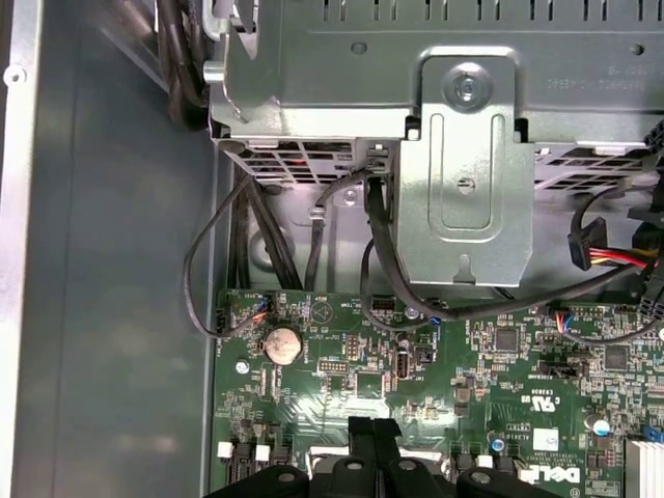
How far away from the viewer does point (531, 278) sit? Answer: 23.7 cm.
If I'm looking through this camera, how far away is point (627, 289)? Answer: 23.3 cm.
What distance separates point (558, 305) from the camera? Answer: 21.2 cm.
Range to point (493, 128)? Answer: 14.8 cm.
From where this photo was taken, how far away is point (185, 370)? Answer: 20.2 cm.
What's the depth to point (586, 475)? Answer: 21.9 cm.
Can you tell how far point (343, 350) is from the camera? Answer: 23.0 cm.
